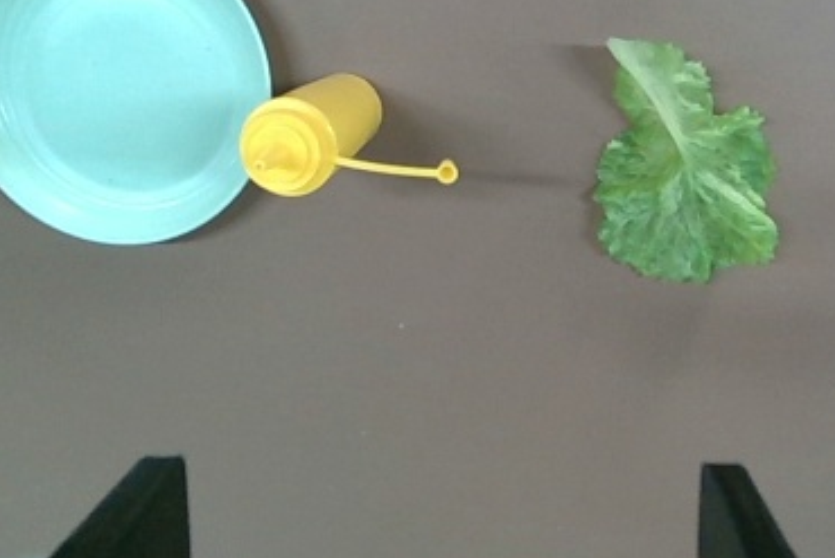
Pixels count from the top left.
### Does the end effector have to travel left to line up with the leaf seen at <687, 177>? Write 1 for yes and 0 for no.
0

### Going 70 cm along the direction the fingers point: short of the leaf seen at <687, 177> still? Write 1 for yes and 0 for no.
0

